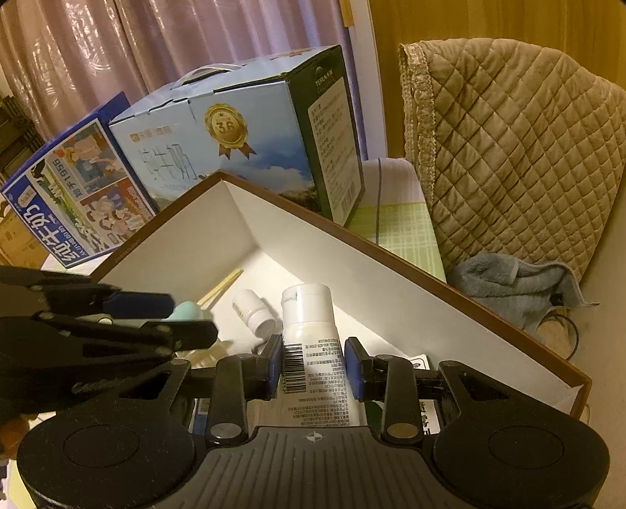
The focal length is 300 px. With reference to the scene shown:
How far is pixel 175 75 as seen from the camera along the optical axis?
1029mm

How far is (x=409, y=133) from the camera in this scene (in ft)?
1.246

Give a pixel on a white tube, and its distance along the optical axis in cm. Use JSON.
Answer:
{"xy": [311, 339], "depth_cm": 13.2}

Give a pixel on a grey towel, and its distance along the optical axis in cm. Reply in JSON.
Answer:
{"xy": [513, 283], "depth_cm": 42.8}

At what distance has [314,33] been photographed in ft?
3.134

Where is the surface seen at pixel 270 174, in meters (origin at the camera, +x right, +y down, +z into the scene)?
(-0.038, -0.073, 0.266)

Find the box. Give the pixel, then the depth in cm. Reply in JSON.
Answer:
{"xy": [436, 311], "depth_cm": 16.3}

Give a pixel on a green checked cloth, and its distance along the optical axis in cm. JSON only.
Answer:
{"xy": [395, 230], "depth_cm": 34.2}

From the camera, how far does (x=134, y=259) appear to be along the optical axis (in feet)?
0.843

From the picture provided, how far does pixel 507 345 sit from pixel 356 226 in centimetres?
24.8

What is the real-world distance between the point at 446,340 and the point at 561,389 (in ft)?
0.271

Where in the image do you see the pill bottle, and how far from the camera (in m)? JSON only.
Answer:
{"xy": [254, 311], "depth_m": 0.281}

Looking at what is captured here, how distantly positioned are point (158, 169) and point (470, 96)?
39.7 cm

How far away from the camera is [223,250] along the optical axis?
33.3 centimetres

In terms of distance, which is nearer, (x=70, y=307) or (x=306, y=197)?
(x=70, y=307)

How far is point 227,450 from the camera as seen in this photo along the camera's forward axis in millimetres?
49

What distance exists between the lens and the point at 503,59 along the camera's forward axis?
0.262 m

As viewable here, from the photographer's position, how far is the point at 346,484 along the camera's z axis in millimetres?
41

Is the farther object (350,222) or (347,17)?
(347,17)

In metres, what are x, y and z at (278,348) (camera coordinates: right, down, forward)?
(-0.015, 0.040, 0.124)

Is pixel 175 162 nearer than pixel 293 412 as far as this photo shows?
No

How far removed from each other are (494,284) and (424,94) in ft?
1.065
